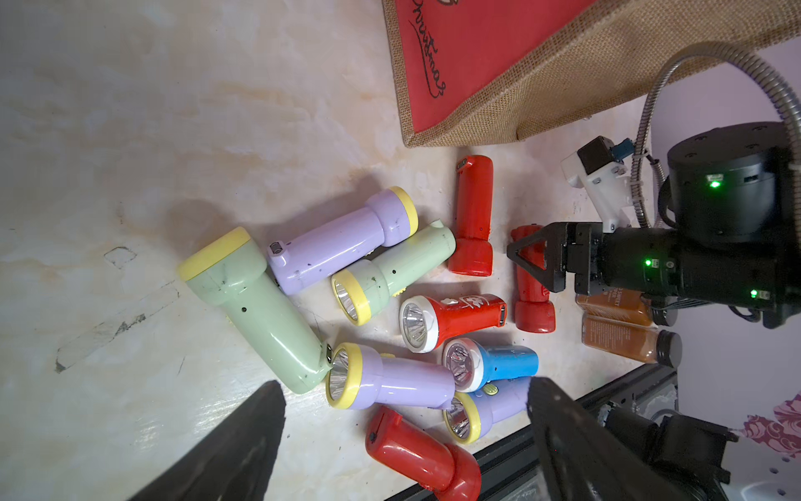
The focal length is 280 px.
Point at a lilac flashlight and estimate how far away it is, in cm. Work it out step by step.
Pixel: (304, 259)
Opposite edges: (273, 273), (413, 206)
Span in pixels = √((413 - 273)² + (273 - 206)²) = 155 px
Real span ≈ 11.8 cm
Distance = focal length · real span / span in pixels = 280 · 11.8 / 155 = 21.3 cm
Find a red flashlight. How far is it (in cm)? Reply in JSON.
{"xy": [443, 466], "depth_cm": 26.1}
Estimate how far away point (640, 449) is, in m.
0.38
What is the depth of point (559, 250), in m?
0.28
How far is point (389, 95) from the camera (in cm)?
27.9
